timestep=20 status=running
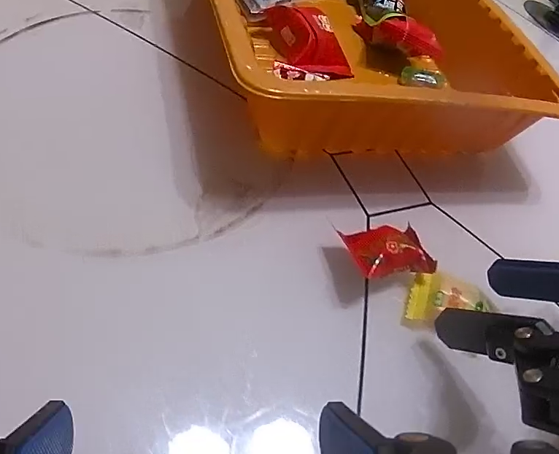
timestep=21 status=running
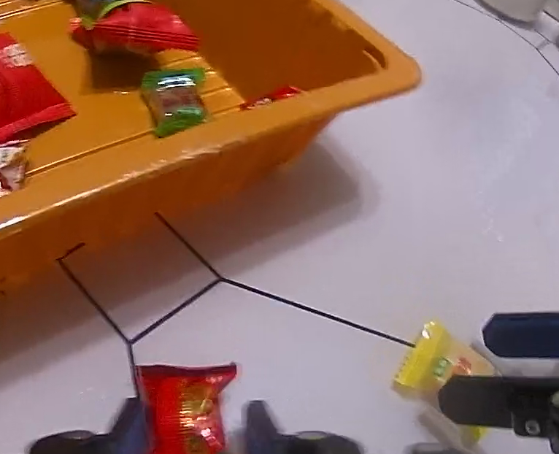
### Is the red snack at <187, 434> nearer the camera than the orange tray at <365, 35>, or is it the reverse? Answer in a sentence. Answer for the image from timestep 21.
The red snack is nearer the lens.

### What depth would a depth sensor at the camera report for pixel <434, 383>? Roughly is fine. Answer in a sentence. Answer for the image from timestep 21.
Pixel <434, 383> sits about 20 centimetres away.

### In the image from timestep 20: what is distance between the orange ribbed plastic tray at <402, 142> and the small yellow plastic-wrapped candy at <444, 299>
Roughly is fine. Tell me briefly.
Close to 10 centimetres.

